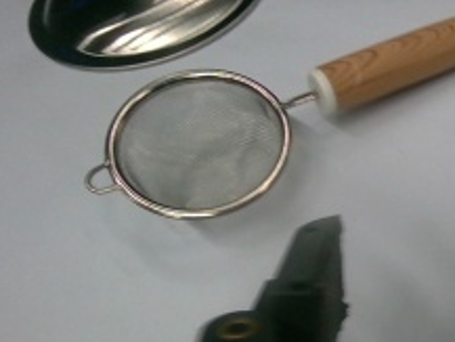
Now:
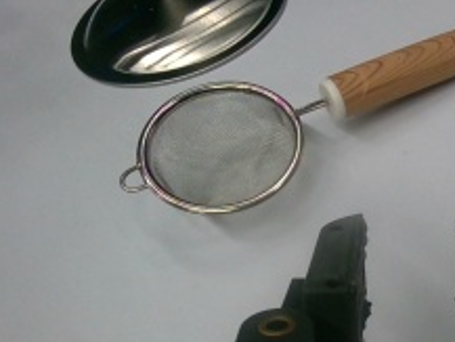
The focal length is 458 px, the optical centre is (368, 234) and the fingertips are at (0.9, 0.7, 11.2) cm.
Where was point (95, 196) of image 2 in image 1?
[59, 197]
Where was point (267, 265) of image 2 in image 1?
[253, 274]
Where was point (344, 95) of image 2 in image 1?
[336, 87]
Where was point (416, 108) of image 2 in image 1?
[411, 101]
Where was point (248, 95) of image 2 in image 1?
[229, 85]
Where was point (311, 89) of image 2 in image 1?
[300, 80]
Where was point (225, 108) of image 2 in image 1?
[204, 98]
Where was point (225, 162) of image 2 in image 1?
[204, 159]
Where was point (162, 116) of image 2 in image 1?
[133, 107]
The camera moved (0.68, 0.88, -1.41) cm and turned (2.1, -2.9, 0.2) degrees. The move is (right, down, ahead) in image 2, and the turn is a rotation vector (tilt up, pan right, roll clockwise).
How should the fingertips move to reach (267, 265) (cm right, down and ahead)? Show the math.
Same point in image 1: (253, 274)
Lens distortion: small
Without the rotation = (253, 274) rotated by (-2.1, 2.9, -0.2) degrees = (277, 291)
Shift in y = 291 - 265 = 26 px
Pixels from centre = 291 - 234 = 57 px
Depth = (focal length * move down - pixels from centre * move ahead) / shift = (458 * 0.88 - 57 * (-1.41)) / 26 = (403.04 - (-80.37)) / 26 = 483.41 / 26 = 18.6 cm
Right of the camera = (x - centre x) * depth / focal length = (267 - 368) * 18.6 / 458 = -4.1 cm
Down from the camera = (y - centre y) * depth / focal length = (265 - 234) * 18.6 / 458 = 1.3 cm
Offset = (right, down, depth) - fingertips = (-4.1, 1.3, 18.6) - (0.9, 0.7, 11.2) = (-5.0, 0.6, 7.4) cm
Would closing now pinch that exact spot? no
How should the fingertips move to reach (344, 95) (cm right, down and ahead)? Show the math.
Same point in image 1: (336, 87)
Lens distortion: small
Without the rotation = (336, 87) rotated by (-2.1, 2.9, -0.2) degrees = (359, 106)
Shift in x = 359 - 344 = 15 px
Pixels from centre = 359 - 368 = -9 px
Depth = (focal length * move right - pixels from centre * move ahead) / shift = (458 * 0.68 - (-9) * (-1.41)) / 15 = (311.44 - 12.69) / 15 = 298.75 / 15 = 19.9 cm
Right of the camera = (x - centre x) * depth / focal length = (344 - 368) * 19.9 / 458 = -1.0 cm
Down from the camera = (y - centre y) * depth / focal length = (95 - 234) * 19.9 / 458 = -6.0 cm
Offset = (right, down, depth) - fingertips = (-1.0, -6.0, 19.9) - (0.9, 0.7, 11.2) = (-1.9, -6.7, 8.7) cm
Would closing now pinch that exact spot? no
